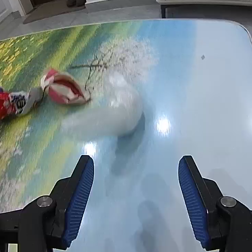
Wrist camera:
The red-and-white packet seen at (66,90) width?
34 millimetres
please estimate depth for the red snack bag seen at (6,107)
226 millimetres
